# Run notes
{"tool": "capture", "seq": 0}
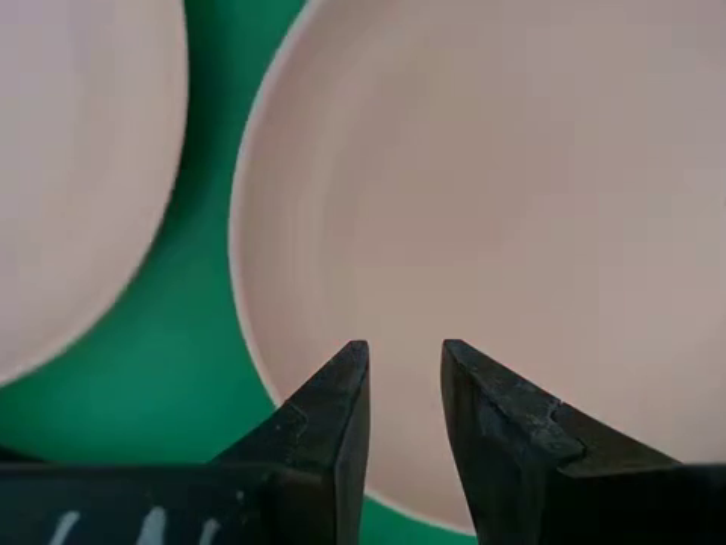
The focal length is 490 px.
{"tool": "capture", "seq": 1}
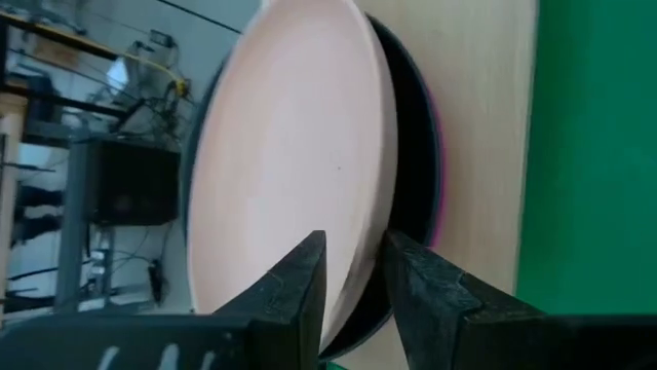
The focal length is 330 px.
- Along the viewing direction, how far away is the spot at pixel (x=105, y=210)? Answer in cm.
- 181.3 centimeters
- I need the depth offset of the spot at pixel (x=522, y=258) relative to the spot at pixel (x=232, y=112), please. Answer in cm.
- 4.0 centimeters
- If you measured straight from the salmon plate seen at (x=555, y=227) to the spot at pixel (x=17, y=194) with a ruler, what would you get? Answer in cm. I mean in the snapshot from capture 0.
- 17.3 centimeters
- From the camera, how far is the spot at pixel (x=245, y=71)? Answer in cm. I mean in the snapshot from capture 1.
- 21.6 centimeters
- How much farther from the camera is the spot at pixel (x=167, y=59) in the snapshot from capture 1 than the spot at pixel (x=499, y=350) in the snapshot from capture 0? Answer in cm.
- 224.3 centimeters
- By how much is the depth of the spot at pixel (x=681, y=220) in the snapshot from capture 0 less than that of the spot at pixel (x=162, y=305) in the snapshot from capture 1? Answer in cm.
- 207.4 centimeters
